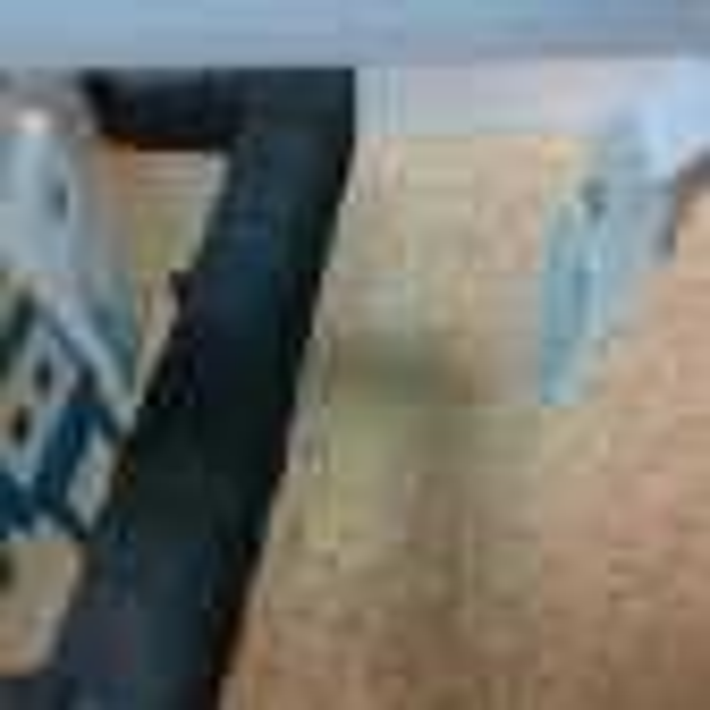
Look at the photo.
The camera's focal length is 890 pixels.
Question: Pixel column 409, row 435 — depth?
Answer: ~33.8 cm

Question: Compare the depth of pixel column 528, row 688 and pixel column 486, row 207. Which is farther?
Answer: Pixel column 486, row 207

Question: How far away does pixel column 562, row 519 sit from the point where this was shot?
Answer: ~30.5 cm

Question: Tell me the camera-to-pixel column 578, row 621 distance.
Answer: ~28.2 cm

